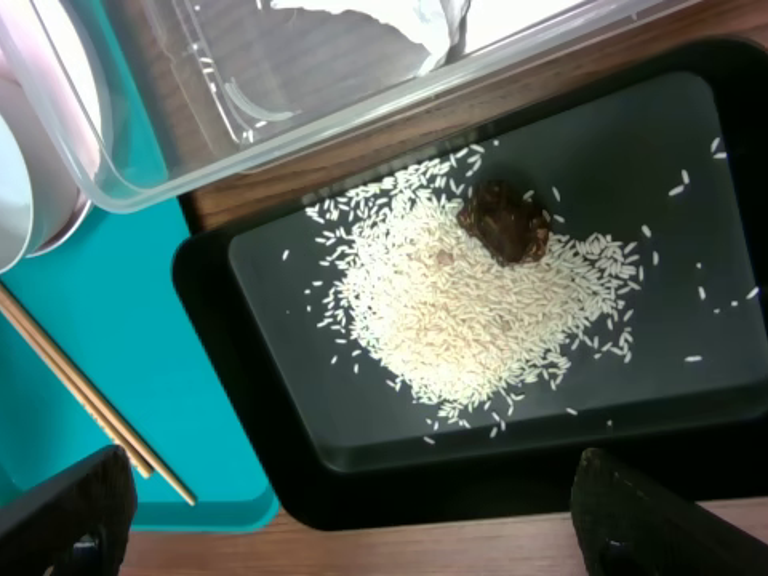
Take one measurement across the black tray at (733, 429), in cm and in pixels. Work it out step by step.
Actual span ≈ 19.1 cm
Edges: (471, 130), (542, 510)
Span in pixels = √((542 − 471)² + (510 − 130)²) = 387 px
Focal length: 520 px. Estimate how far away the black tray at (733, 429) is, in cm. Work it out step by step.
Distance = focal length × actual span ÷ span in pixels = 520 × 19.1 ÷ 387 = 25.7 cm
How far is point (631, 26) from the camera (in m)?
0.200
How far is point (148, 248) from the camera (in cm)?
32.3
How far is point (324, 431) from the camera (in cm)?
33.1
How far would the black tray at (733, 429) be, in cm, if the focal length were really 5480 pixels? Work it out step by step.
Distance = focal length × actual span ÷ span in pixels = 5480 × 19.1 ÷ 387 = 270.5 cm
